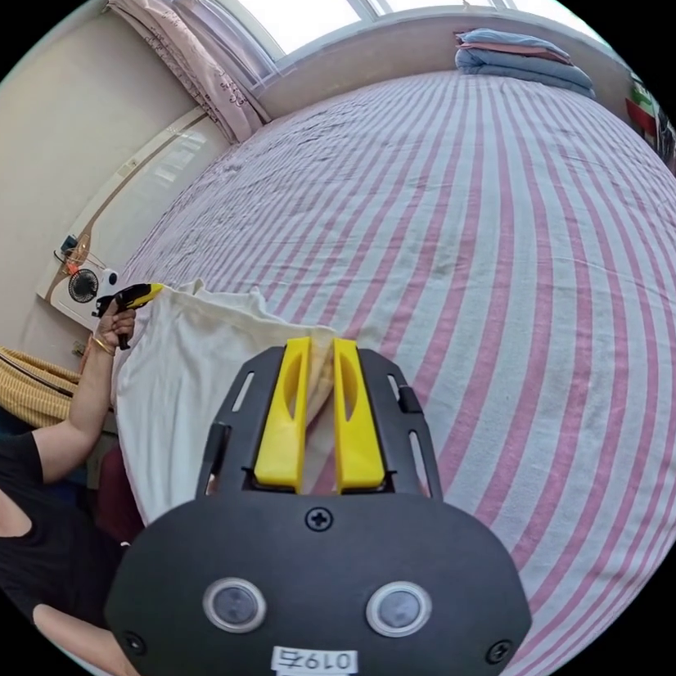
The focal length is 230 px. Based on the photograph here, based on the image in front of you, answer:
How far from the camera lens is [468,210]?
0.811ft

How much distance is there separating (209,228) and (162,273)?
305 mm

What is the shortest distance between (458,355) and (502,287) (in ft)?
0.280

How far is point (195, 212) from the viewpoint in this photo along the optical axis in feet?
3.319

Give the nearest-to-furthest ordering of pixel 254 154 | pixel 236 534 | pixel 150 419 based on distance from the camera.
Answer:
1. pixel 236 534
2. pixel 150 419
3. pixel 254 154

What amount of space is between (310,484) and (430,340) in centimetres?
17.6

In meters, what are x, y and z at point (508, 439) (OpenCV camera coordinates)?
(0.132, 0.076, 0.138)

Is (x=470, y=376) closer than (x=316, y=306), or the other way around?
(x=470, y=376)

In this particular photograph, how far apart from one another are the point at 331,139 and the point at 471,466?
2.925ft

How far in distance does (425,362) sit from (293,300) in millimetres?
194

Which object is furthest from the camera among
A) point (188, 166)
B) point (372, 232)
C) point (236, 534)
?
point (188, 166)

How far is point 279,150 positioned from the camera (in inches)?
32.93

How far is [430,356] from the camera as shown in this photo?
0.198m

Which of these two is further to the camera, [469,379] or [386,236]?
[386,236]

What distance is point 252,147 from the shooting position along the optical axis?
4.045 ft

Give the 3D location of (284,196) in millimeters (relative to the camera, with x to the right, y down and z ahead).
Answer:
(-130, -359, 506)

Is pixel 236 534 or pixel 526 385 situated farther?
pixel 526 385

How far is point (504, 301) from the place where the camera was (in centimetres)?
18.4

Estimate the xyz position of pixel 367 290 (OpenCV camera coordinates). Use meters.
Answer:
(0.035, -0.054, 0.261)

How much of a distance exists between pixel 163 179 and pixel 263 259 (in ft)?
7.250

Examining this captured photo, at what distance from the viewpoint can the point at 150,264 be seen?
984 millimetres

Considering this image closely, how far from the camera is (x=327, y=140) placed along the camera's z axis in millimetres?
606

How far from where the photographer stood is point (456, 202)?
262mm
